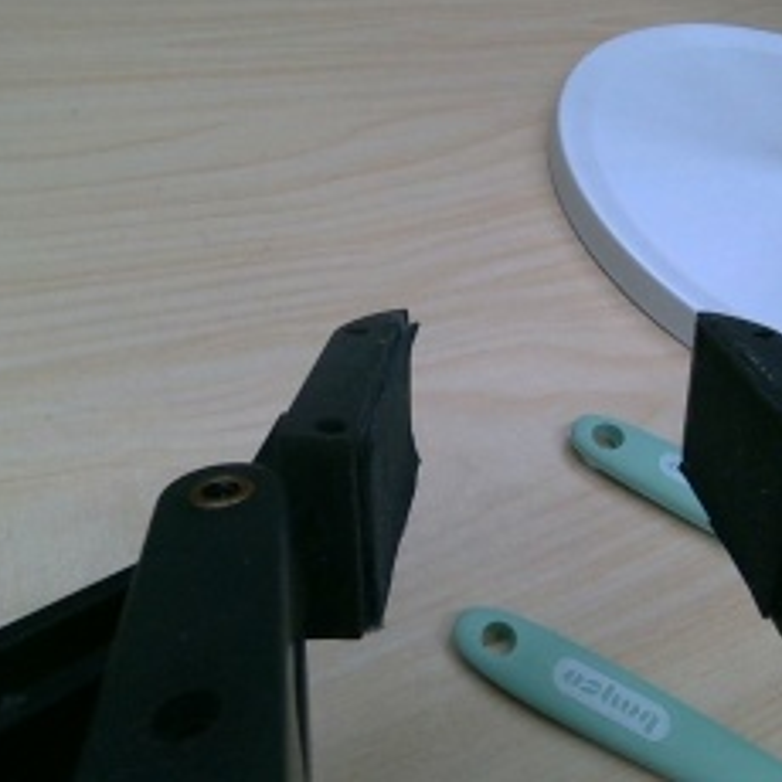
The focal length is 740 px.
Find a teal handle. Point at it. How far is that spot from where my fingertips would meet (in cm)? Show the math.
Where the fingertips would meet: at (565, 423), depth ≈ 11.4 cm
Teal handle: at (617, 447), depth ≈ 18.5 cm
Ahead = object depth - fingertip depth = 18.5 - 11.4 = 7.1 cm
Right of the fingertips ≈ 1.9 cm
Down from the fingertips ≈ 1.1 cm
Total distance = √(ahead² + right² + down²) = √(7.1² + 1.9² + 1.1²) = 7.4 cm
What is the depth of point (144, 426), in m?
0.168
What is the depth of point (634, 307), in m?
0.222
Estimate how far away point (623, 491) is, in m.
0.182
